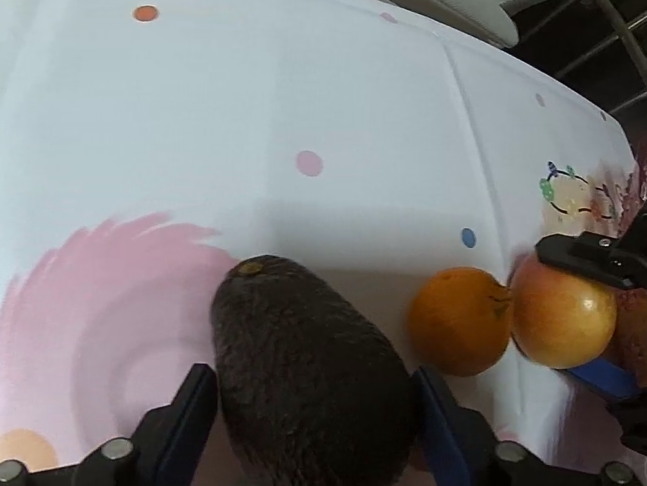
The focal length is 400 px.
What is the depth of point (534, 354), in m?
0.170
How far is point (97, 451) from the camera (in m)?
0.071
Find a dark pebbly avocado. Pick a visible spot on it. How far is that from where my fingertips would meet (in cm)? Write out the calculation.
Where the fingertips would meet: at (307, 375), depth: about 13.1 cm
Dark pebbly avocado: at (305, 390), depth: about 9.2 cm
Forward = object depth - fingertip depth = 9.2 - 13.1 = -3.9 cm
Right of the fingertips: about 0.0 cm
Down from the fingertips: about -0.6 cm
Distance = sqrt(forward^2 + right^2 + down^2) = sqrt((-3.9)^2 + 0.0^2 + (-0.6)^2) = 3.9 cm
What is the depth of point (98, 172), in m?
0.132
